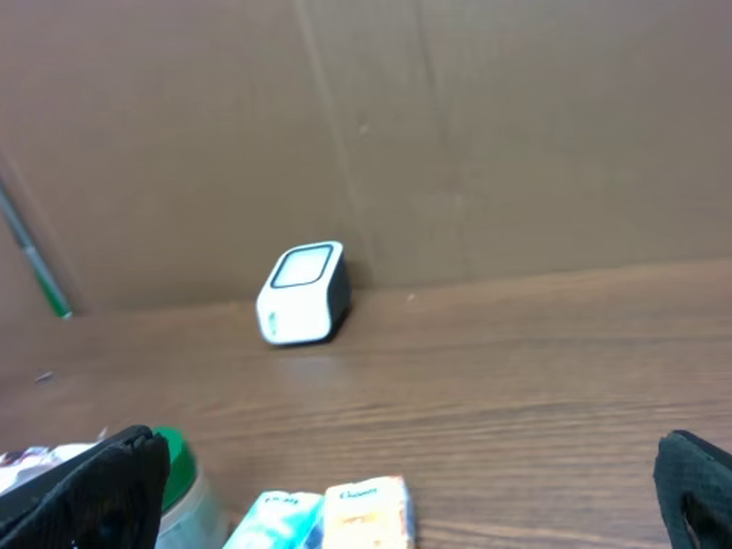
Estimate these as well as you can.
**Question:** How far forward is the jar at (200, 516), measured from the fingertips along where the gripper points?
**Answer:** 15.0 cm

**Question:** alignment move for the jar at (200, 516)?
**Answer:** Left by 14.3 cm; down by 20.3 cm

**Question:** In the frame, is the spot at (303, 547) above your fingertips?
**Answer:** No

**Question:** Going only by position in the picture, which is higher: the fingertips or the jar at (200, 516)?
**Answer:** The fingertips

